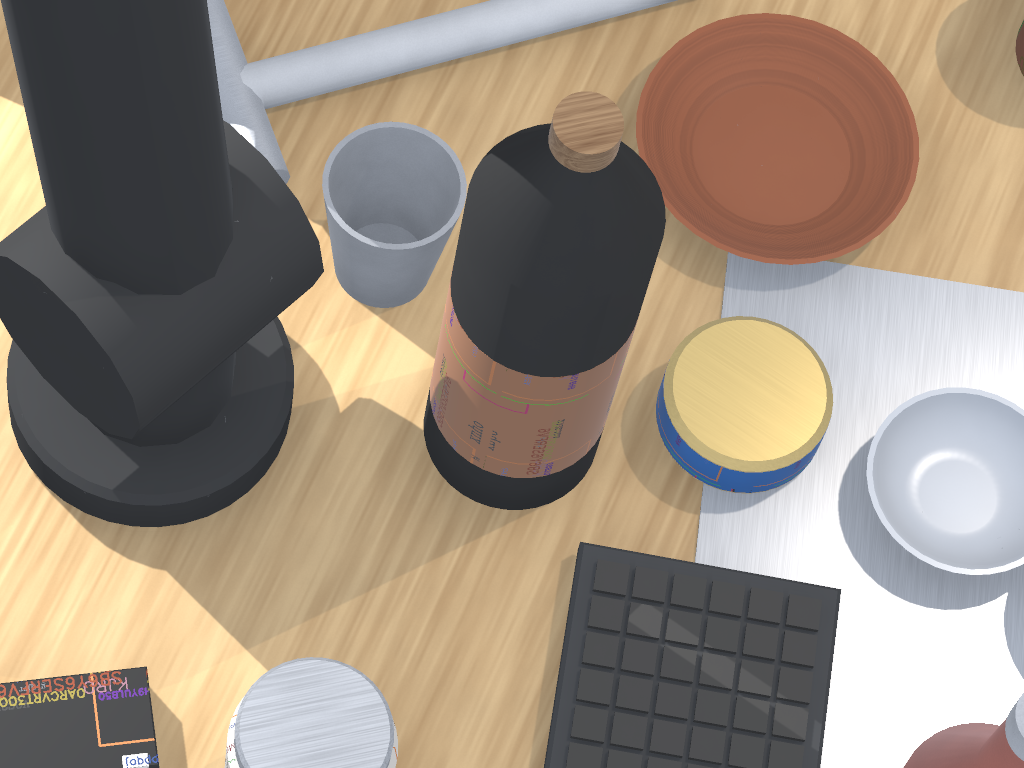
- Report the point-to-point distance between the bottle seen at (542,306) and the can seen at (744,404). Answer in m. Round it. Use a full sentence.
- A straight line from the bottle seen at (542,306) to the can seen at (744,404) would be 0.2 m long.
- Along the viewing direction, how far away is the can seen at (744,404), in m? Round it. Use a full sentence.
- The can seen at (744,404) is at a depth of 1.7 m.
- Taking the bottle seen at (542,306) as the reference, how far behind it is the plate seen at (778,138) in depth, in m? Round it. Use a full sentence.
- Subtracting the depth of the bottle seen at (542,306) from that of the plate seen at (778,138) gives 0.3 m.
- What's the camera depth reading for the bowl seen at (952,480), in m? Round it. Use a full sentence.
- By my estimate, the bowl seen at (952,480) is 1.7 m from the camera.
- I'm wondering how far the plate seen at (778,138) is from the bowl seen at (952,480). Answer in m. Round it. Use a full sentence.
- The bowl seen at (952,480) and the plate seen at (778,138) are 0.2 m apart.
- How far does the spot at pixel (72,399) lie from the point of view of this shot, in m? Round it. Use a full sentence.
- From where the picture was taken, the spot at pixel (72,399) is about 1.6 m away.
- Of the spot at pixel (525,665) and the spot at pixel (81,187), which has the smaller depth? Use a full sentence.
- Of the two, the spot at pixel (525,665) and the spot at pixel (81,187), the one nearest the camera is the spot at pixel (81,187).
- Depth estimate for the spot at pixel (130,283), please. Answer in m. Round it. Use a full sentence.
- Looking through the camera, the spot at pixel (130,283) is about 1.5 m away.
